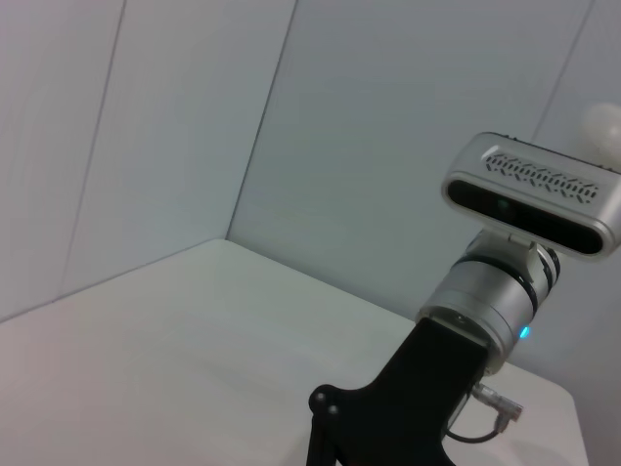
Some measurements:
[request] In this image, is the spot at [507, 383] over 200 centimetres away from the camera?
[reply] No.
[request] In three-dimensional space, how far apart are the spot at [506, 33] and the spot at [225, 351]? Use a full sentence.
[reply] A straight line from the spot at [506, 33] to the spot at [225, 351] would be 55.2 centimetres long.
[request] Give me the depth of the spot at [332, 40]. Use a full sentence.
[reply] The range from the camera to the spot at [332, 40] is 87.3 centimetres.
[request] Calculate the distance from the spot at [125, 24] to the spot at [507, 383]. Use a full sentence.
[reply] The vector from the spot at [125, 24] to the spot at [507, 383] has a length of 65.2 centimetres.
